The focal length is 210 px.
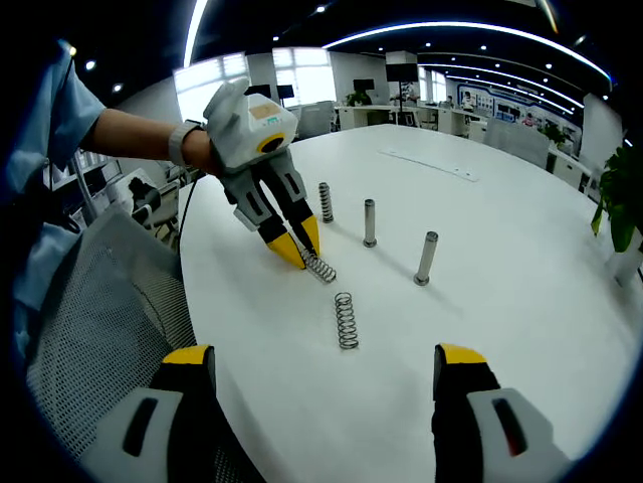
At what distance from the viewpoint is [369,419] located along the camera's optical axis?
11.5 centimetres

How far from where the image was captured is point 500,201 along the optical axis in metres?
0.312

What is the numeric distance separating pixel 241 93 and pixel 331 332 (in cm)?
22.3

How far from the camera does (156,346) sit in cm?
16.9

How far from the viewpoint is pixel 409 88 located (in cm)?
298.1

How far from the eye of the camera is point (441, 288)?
19.5 cm

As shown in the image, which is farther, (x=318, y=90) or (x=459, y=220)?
(x=318, y=90)

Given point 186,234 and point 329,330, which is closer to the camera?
point 329,330

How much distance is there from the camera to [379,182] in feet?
1.338

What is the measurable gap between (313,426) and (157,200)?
2214 millimetres

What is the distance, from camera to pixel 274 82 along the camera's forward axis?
3.505m

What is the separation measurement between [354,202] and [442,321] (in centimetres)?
24.3

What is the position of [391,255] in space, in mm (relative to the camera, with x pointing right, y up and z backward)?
(78, -7, -244)

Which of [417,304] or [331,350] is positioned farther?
[417,304]

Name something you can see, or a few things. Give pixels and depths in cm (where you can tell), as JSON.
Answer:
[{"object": "mesh chair", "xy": [91, 333]}, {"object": "loose spring", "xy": [345, 320], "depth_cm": 18.1}]

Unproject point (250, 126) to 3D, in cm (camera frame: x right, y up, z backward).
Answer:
(-5.9, 9.6, -13.8)

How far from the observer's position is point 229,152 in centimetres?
15.5

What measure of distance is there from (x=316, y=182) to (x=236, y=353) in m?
0.371
